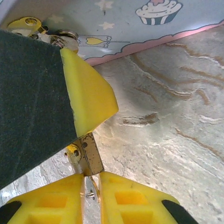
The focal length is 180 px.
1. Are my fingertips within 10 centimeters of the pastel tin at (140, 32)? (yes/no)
Yes
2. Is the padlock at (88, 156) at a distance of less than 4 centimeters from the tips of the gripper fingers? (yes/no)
Yes
